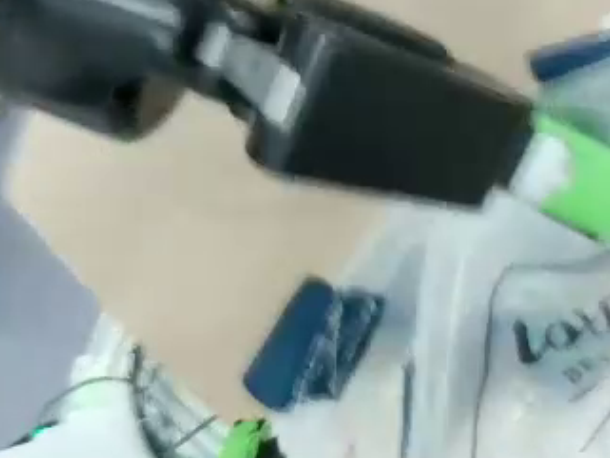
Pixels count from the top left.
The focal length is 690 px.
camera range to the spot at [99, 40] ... 6 in.
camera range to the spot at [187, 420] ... 23 in.
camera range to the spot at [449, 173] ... 5 in.
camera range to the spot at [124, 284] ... 24 in.
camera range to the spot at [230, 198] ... 22 in.
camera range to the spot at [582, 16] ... 16 in.
